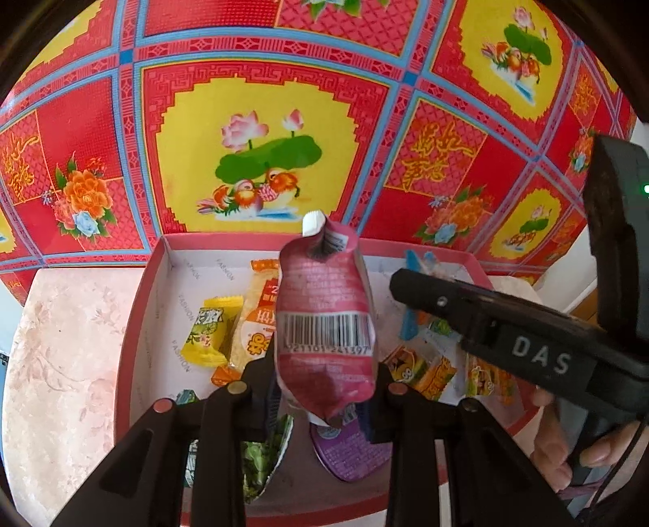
- What's the distance to the orange packet at (255, 320) from the camera position? [millimetres] Answer in a sentence. (Use 'unknown' if it's out of view.)
- The orange packet at (255, 320) sits about 147 mm away.
- please estimate depth for the purple cup lid
[millimetres] Tell me briefly. (Use 'unknown' if it's out of view.)
- Roughly 115 mm from the viewpoint.
- What depth would a depth sensor at the camera report for the pink spouted drink pouch? [millimetres] Tell me briefly. (Use 'unknown' if it's out of view.)
- About 80 mm from the camera.
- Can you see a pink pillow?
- no
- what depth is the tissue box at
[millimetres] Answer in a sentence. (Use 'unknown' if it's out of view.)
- unknown
- Locate a pink-rimmed box with one point. (Use 'unknown' if it's out of view.)
- (133, 324)
